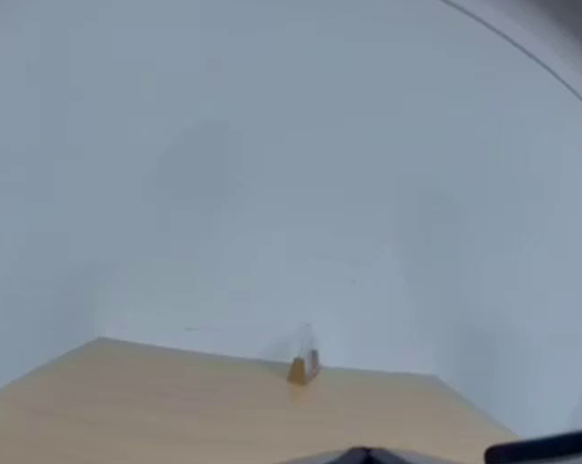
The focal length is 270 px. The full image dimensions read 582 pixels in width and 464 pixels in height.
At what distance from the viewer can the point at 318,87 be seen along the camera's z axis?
2.410ft

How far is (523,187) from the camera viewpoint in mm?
761

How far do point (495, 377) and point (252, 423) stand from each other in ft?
2.791

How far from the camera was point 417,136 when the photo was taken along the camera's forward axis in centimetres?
74.2

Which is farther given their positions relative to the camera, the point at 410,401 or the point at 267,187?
the point at 267,187

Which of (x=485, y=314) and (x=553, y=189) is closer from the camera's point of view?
(x=485, y=314)

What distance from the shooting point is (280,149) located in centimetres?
70.7

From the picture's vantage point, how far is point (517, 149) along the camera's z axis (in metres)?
0.776

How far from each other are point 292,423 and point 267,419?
0.042m

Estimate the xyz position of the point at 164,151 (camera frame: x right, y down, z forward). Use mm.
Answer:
(-309, -204, 687)

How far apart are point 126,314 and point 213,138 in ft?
1.540

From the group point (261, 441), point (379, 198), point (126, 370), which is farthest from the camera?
point (379, 198)

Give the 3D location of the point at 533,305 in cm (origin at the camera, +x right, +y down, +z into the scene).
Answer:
(85.8, 21.0, 71.5)

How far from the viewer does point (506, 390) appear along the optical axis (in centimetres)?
66.8

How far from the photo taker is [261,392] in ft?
1.506

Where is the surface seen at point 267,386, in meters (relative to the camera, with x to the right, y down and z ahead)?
(-0.057, 0.299, 0.485)

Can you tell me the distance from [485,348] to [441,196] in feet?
1.688

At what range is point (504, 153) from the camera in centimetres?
76.7

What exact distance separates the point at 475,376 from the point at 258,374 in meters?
0.704

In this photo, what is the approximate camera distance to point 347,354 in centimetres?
65.0

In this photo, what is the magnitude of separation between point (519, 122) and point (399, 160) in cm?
54.8

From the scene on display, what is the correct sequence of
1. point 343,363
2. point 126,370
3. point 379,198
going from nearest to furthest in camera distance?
point 126,370 → point 343,363 → point 379,198

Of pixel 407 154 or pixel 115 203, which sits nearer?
pixel 115 203
